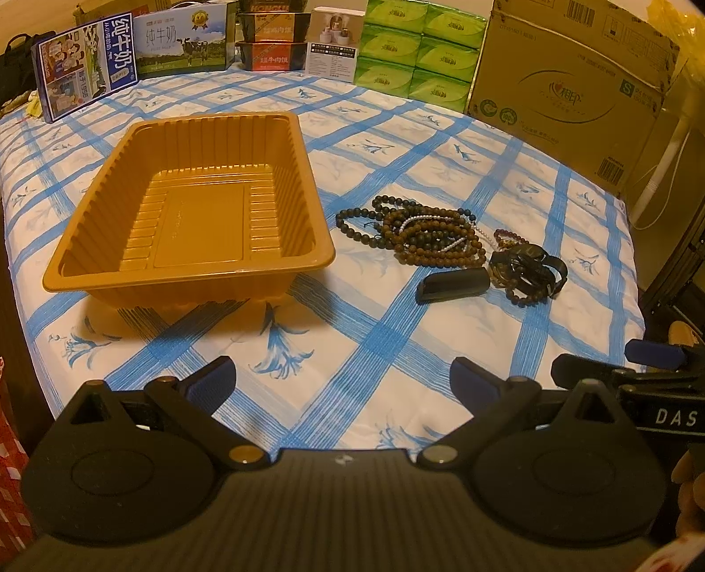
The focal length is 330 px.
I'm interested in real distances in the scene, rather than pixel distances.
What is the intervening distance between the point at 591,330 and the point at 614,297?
0.322 ft

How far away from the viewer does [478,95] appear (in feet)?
2.00

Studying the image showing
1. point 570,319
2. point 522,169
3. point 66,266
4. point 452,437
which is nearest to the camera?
point 452,437

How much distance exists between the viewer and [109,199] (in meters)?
0.24

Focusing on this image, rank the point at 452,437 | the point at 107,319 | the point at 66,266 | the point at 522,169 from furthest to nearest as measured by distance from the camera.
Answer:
1. the point at 522,169
2. the point at 107,319
3. the point at 66,266
4. the point at 452,437

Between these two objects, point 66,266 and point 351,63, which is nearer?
point 66,266

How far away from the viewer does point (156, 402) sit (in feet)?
0.25

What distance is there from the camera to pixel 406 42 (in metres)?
0.57

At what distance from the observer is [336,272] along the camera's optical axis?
11.29 inches

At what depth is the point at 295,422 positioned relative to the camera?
0.20 meters

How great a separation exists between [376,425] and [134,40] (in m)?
1.03

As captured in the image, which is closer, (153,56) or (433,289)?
(433,289)

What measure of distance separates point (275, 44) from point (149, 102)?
360 millimetres

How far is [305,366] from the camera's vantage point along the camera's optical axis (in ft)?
0.74

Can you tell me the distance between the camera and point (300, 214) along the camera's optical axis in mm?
254

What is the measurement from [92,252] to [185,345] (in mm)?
117

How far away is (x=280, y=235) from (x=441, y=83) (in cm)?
57.9

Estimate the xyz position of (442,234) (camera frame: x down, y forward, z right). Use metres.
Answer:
(-0.053, 0.332, 0.094)

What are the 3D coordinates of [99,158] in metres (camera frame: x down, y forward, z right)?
(-0.195, 0.368, -0.389)

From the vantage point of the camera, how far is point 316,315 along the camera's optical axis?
255 millimetres

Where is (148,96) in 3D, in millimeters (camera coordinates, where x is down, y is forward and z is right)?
(-429, 551, -462)

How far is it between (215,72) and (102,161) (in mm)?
508

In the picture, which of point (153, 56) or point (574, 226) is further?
point (153, 56)
